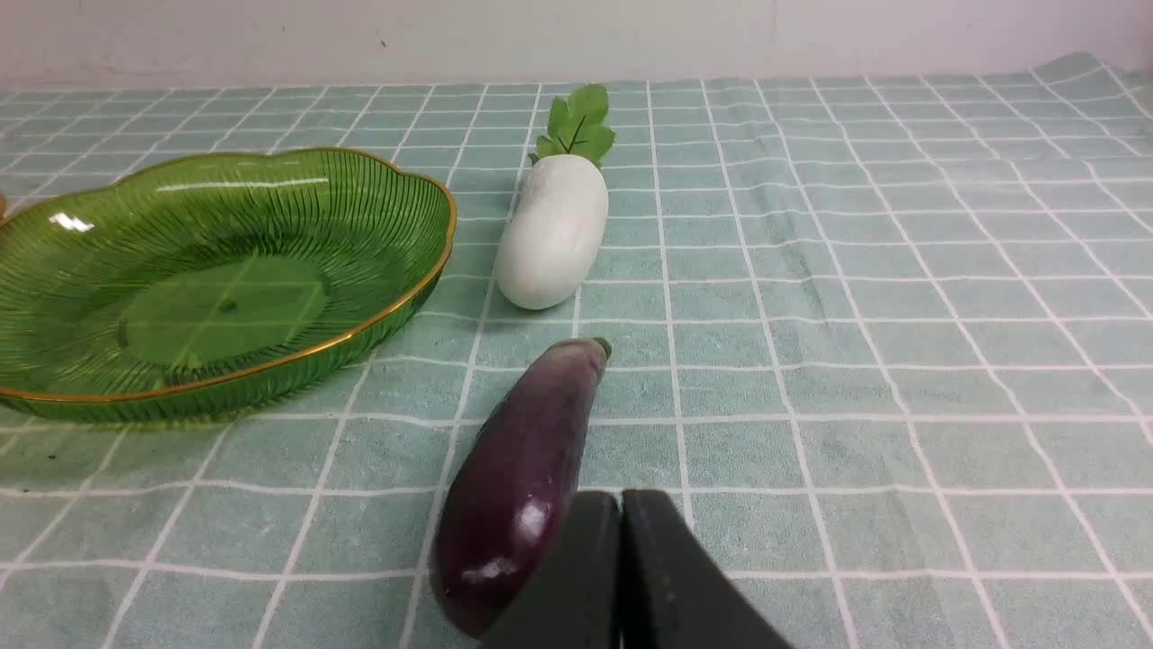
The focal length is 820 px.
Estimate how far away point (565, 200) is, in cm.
42.2
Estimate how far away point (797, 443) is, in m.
0.34
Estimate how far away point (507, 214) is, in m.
0.52
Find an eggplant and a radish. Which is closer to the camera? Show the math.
Eggplant: pixel (514, 485), depth: about 26.5 cm
Radish: pixel (554, 231), depth: about 40.6 cm
Depths: 26.5 < 40.6
Closer to the camera: eggplant
